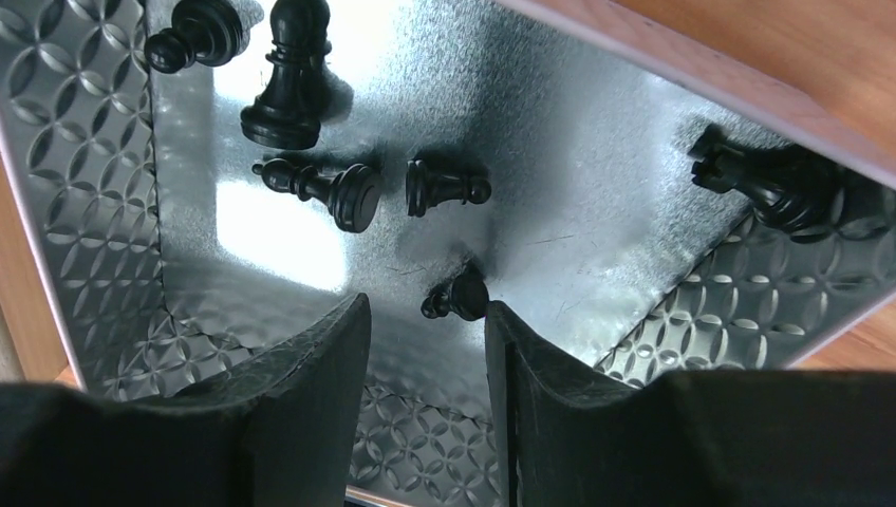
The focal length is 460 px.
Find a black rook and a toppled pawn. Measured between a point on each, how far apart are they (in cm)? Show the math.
Black rook: at (771, 185), depth ~ 10.7 cm
Toppled pawn: at (201, 37), depth ~ 10.6 cm
Offset in the image plane ~ 14.0 cm
Depth offset = 10.7 - 10.6 = 0.1 cm
Straight-line distance = sqrt(offset in the image plane**2 + depth offset**2) = sqrt(14.0**2 + 0.1**2) = 14.0 cm
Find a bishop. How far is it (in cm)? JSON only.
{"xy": [322, 188], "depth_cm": 12.9}
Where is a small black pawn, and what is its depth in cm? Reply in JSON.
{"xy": [456, 296], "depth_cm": 15.2}
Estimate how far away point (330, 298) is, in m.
0.17
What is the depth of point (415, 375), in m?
0.20
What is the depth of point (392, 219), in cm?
14.5
